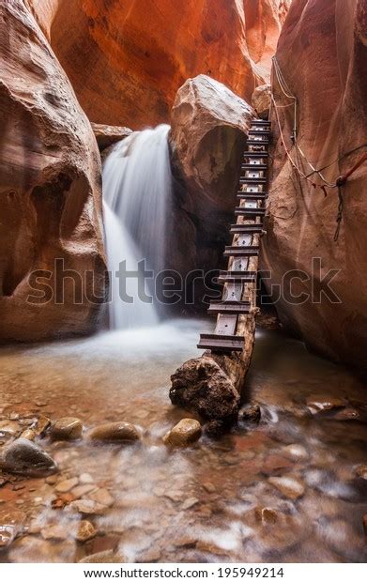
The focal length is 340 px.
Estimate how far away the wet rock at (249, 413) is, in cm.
308.8
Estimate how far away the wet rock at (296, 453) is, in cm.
262.3
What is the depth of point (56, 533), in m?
1.778
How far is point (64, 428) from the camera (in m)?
2.730
